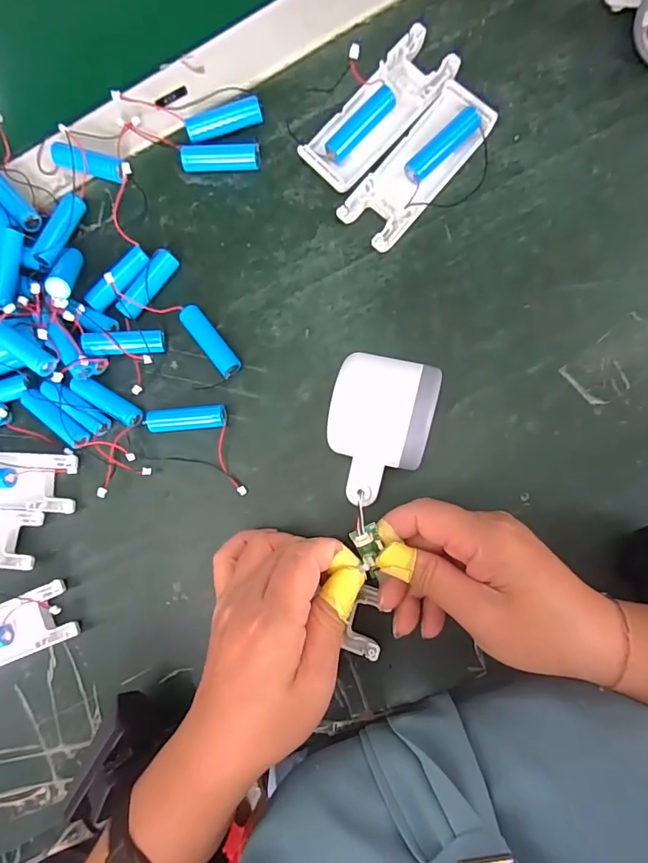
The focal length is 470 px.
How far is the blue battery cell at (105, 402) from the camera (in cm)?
31.4
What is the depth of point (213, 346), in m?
0.303
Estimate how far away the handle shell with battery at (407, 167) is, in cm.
29.5
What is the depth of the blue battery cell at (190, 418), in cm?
31.0
